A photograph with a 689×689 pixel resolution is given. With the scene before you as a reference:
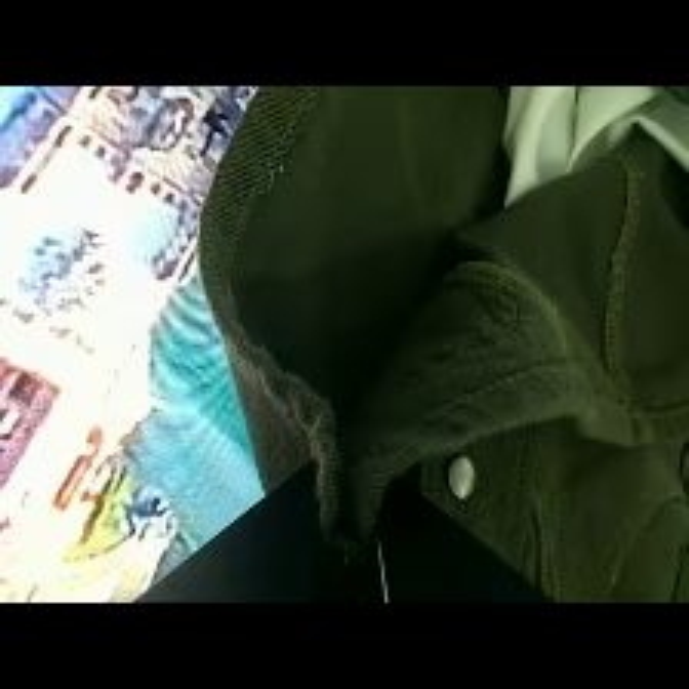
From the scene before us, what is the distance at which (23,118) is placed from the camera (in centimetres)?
16.8

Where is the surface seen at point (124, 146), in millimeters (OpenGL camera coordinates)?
(-49, 53, -185)

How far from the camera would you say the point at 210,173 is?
0.204 m

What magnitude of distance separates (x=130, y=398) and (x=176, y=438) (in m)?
0.017

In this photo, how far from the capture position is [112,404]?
181mm

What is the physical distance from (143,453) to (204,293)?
0.149 feet

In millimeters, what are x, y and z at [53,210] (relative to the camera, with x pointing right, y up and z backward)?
(-62, 34, -172)

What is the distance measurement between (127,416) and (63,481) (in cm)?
2.2

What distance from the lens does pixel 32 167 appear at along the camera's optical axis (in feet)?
0.553

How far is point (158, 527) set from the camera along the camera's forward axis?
189 millimetres

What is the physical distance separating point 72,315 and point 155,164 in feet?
0.152

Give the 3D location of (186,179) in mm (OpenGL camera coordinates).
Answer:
(-36, 47, -197)

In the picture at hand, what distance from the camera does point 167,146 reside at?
0.636 feet

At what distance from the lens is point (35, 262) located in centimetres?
16.8

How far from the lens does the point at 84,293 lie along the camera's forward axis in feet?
0.577

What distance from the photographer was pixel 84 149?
17.7cm
